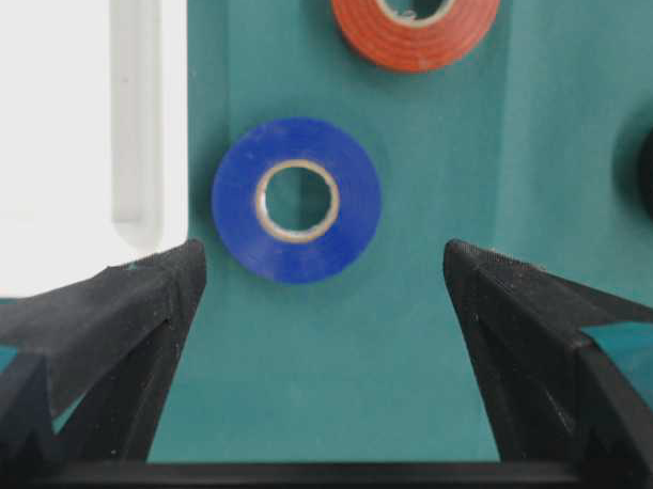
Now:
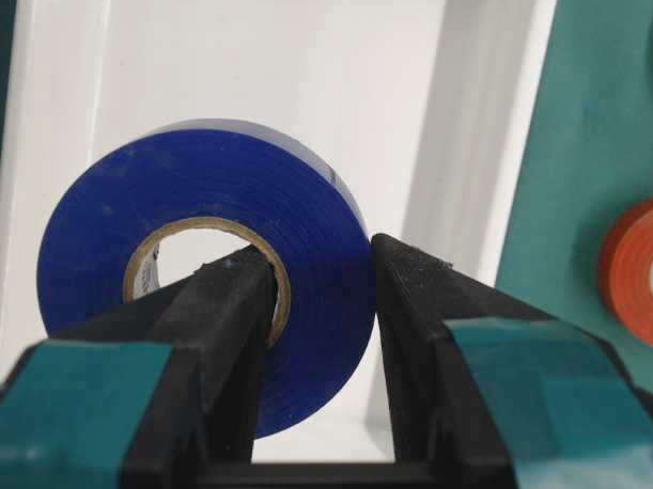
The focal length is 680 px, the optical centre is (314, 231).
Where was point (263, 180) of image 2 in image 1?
moved
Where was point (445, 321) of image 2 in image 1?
on the gripper
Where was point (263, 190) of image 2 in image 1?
moved
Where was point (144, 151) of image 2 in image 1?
moved
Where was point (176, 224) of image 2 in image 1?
moved
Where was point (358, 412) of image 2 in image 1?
[103, 213]
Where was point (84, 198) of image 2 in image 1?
moved
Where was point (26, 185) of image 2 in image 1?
out of view
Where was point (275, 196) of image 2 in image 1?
moved
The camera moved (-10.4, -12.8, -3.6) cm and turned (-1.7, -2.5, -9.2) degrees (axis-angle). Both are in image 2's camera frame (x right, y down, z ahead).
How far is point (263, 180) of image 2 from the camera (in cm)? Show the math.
In image 1: it moved, so can't triangulate
Depth by eye ~ 14.1 cm
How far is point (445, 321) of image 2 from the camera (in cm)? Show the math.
In image 1: it moves with the camera, so can't triangulate
Depth by eye ~ 10.2 cm
